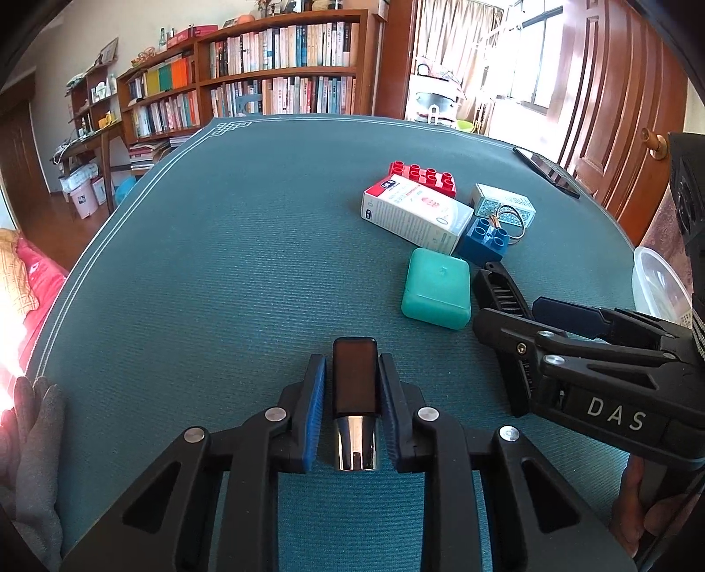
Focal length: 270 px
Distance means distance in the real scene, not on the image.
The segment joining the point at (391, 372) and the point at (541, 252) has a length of 20.3 centimeters.
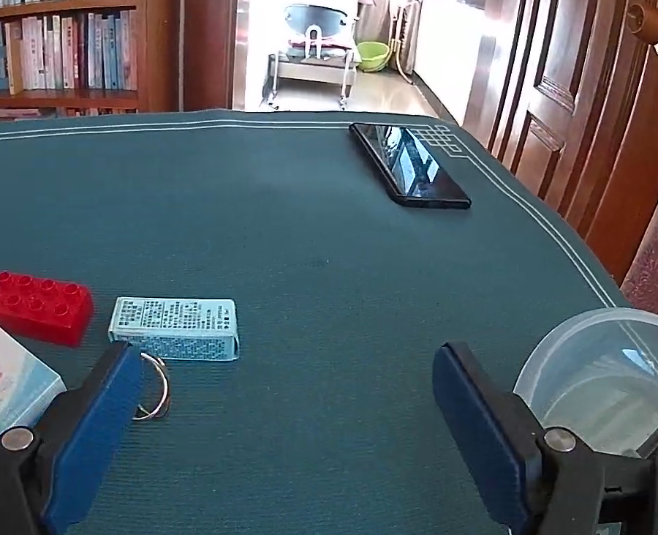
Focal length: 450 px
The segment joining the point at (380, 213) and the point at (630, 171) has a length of 44.2 centimeters.
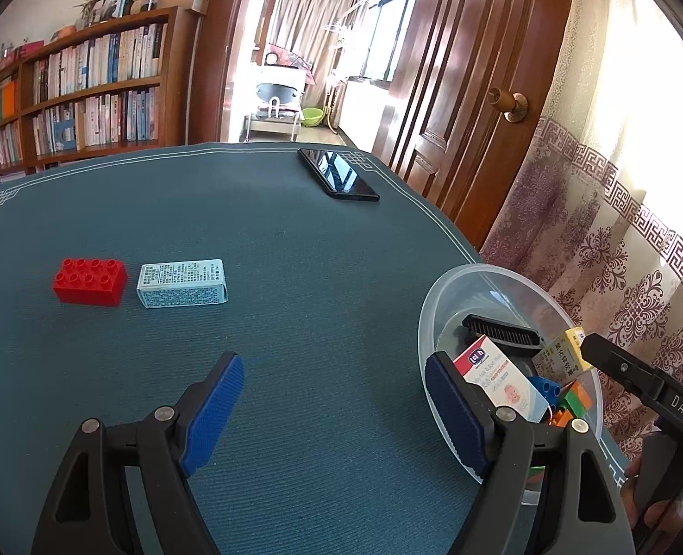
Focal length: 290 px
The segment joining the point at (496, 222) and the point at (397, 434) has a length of 47.6 centimeters.
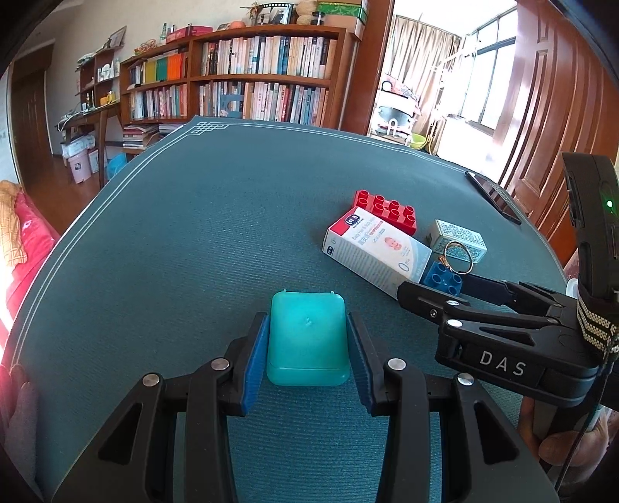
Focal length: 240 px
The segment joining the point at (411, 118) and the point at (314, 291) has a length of 305.3 centimeters.
